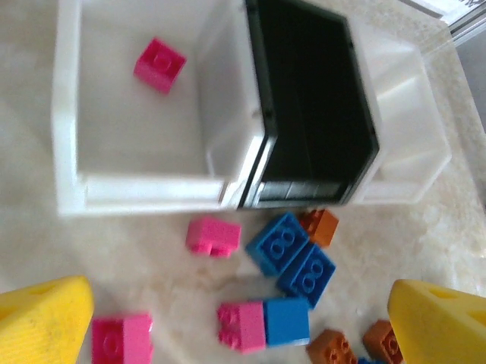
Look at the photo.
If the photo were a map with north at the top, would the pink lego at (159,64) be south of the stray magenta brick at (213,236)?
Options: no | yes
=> no
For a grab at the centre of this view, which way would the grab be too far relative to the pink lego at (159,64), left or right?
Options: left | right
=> right
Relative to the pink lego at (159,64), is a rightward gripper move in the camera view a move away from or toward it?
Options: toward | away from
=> away from
